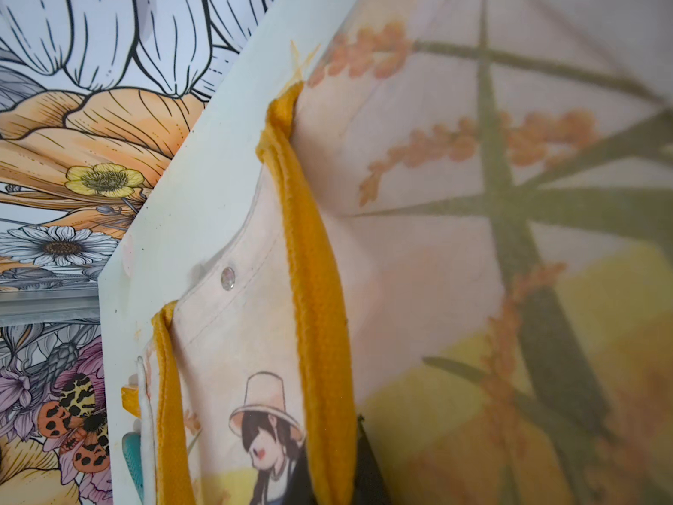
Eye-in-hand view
The point at <601, 116> is at a depth of six centimetres.
From the point at <272, 37> to the point at <164, 148> it is fourteen centimetres.
From the viewpoint of this photo, the point at <544, 28> is eight centimetres away.
Along the camera's viewing axis, the point at <164, 148> is twenty-six centimetres out.
The estimated depth of the point at <272, 37> from the camera is eighteen centimetres.
Looking through the camera, the point at <168, 466> is about sixteen centimetres away.
